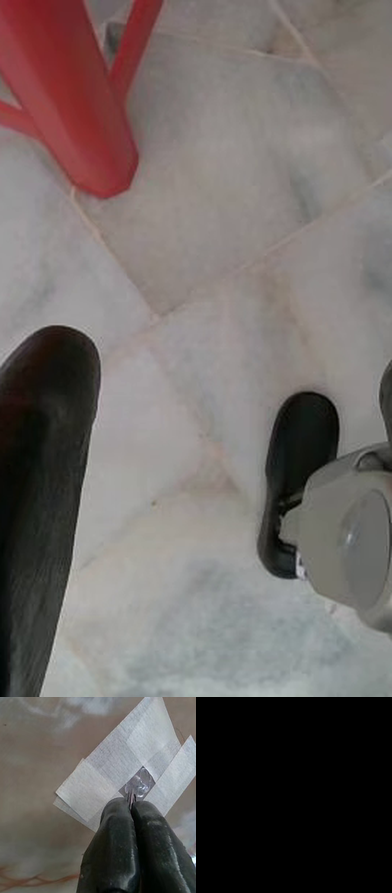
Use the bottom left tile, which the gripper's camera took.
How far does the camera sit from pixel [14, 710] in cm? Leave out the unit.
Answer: 9.4
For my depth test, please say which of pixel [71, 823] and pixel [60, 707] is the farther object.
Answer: pixel [71, 823]
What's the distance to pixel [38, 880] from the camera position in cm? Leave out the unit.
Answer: 14.4
